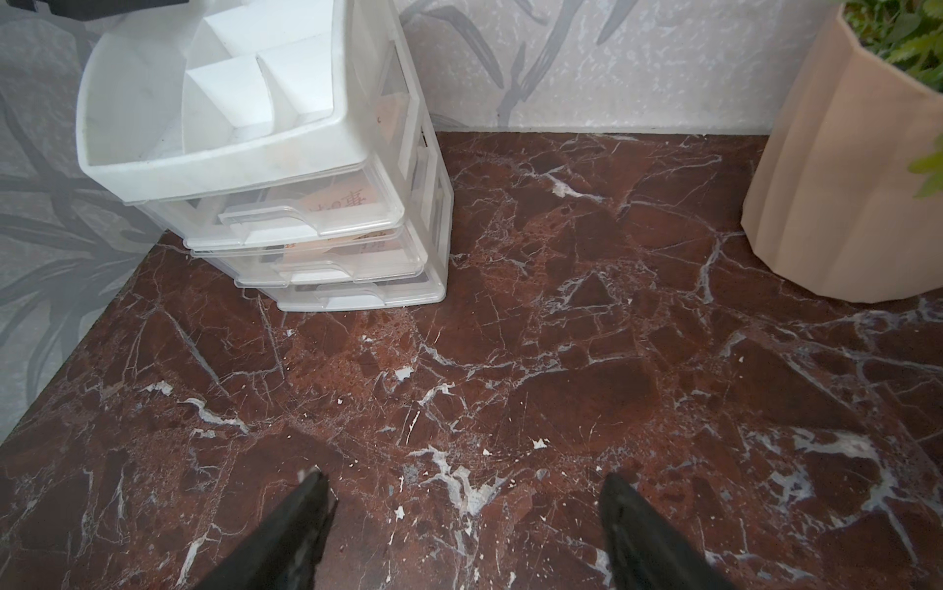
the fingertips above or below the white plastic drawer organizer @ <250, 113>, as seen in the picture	below
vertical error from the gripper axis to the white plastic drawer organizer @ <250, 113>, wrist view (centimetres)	up: 9
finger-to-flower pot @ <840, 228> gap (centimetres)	34
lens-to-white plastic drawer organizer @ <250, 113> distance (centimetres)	31
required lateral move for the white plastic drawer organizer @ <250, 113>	left
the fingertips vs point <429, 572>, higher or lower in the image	higher
